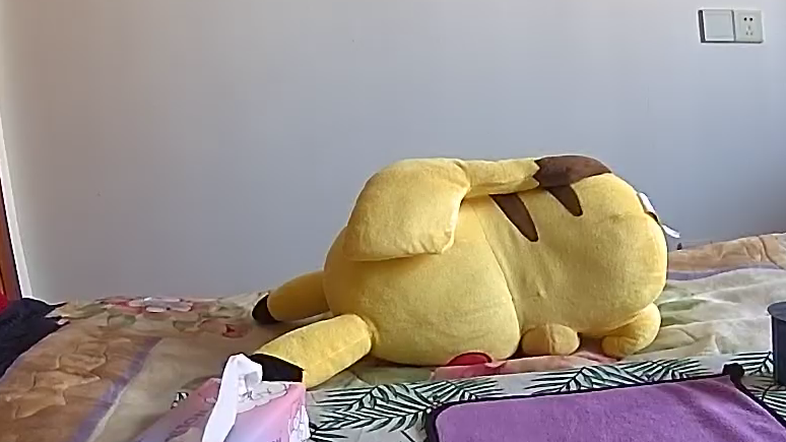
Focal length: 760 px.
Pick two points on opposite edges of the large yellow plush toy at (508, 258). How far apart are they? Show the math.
Actual size ≈ 43.5 cm
Opposite edges: (296, 278), (665, 244)
Size in pixels = √((665 - 296)² + (278 - 244)²) = 371 px
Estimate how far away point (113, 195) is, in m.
1.729
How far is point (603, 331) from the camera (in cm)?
80.1
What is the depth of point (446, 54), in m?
1.635
